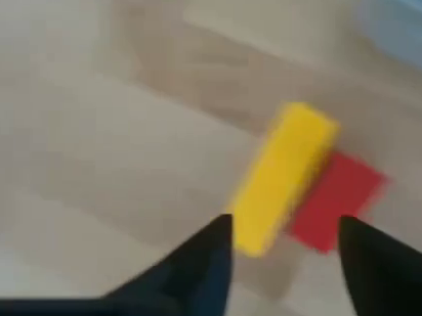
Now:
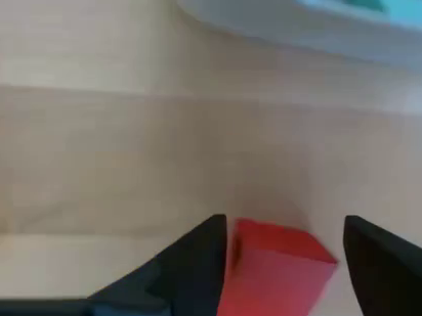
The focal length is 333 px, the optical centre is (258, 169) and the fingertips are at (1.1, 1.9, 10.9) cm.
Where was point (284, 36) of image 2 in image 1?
[413, 60]
